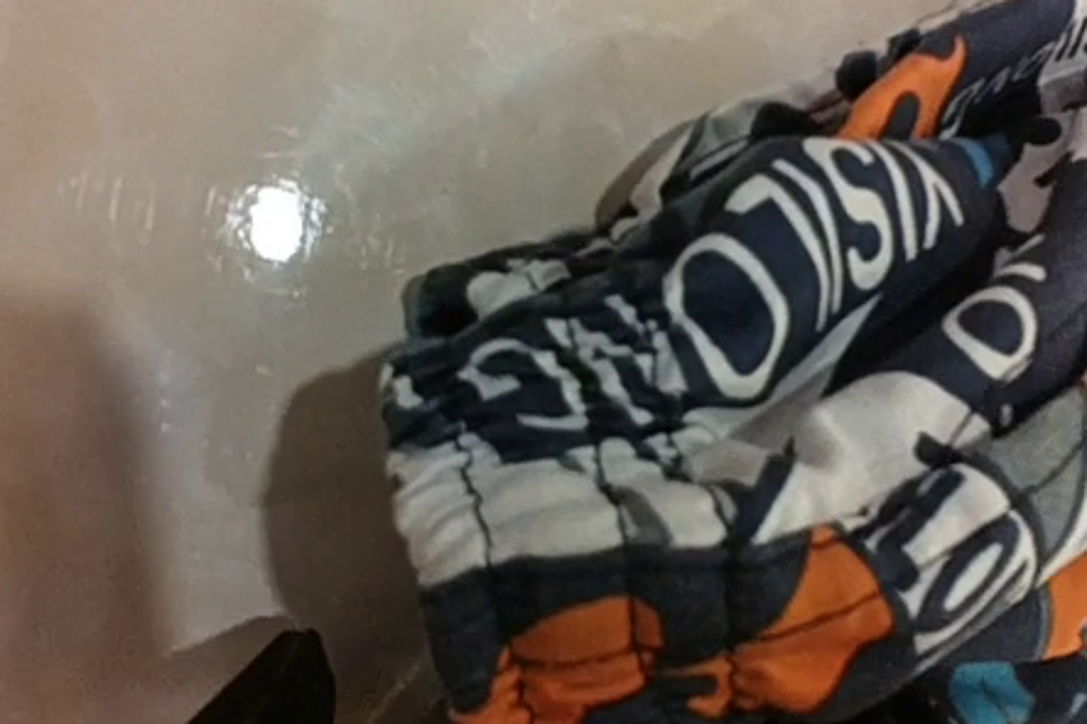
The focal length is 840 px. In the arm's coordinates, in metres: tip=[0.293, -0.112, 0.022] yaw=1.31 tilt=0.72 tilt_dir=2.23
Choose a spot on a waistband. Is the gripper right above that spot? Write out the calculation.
Waistband: at (572, 634)
Going straight down, the gripper lands at: (568, 682)
Offset right in the image ≈ -0.014 m
Offset up in the image ≈ 0.017 m
Image right, in the arm's axes = (cos(yaw), sin(yaw)) = (cos(1.31), sin(1.31)) = (0.258, 0.966)
Image up, in the arm's axes = (-sin(yaw), cos(yaw)) = (-0.966, 0.258)
Move = offset right * image right + offset up * image up = -0.014 * (0.258, 0.966) + 0.017 * (-0.966, 0.258) = (-0.020, -0.009) m
New position = tip + move = (0.293, -0.112) + (-0.020, -0.009) = (0.273, -0.121) m
Distance to move = sqrt((-0.020)^2 + (-0.009)^2) = 0.022 m
Lined up (within 0.02 m)? 0.022 >= 0.02, so no
